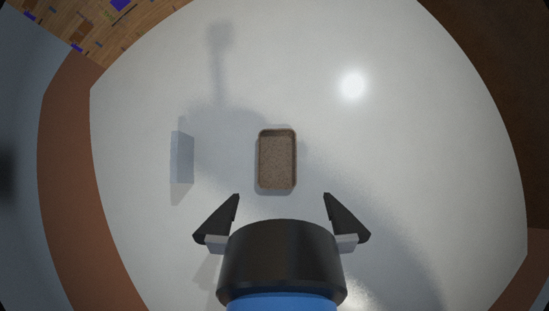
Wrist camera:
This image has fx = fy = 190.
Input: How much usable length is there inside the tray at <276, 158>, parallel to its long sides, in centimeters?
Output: 6.2
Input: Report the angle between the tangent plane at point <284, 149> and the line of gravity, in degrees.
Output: 90
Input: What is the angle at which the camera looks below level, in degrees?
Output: 79
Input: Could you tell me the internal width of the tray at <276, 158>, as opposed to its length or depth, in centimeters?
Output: 3.9
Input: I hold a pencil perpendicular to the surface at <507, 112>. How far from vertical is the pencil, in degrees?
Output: 90
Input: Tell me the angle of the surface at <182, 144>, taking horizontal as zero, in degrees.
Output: 90
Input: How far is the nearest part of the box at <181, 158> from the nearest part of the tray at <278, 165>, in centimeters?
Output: 8.2
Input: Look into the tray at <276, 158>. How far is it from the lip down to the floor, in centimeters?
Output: 0.8
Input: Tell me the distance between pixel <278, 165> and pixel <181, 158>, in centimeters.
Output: 10.9
